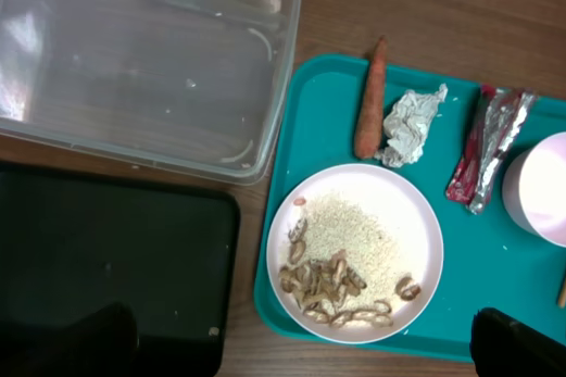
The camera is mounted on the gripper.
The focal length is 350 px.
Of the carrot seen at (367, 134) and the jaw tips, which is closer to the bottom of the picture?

The jaw tips.

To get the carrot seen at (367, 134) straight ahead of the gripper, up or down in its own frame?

Down.

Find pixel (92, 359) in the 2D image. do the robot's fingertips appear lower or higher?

Higher.

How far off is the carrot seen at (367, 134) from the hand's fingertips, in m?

Roughly 0.292 m.

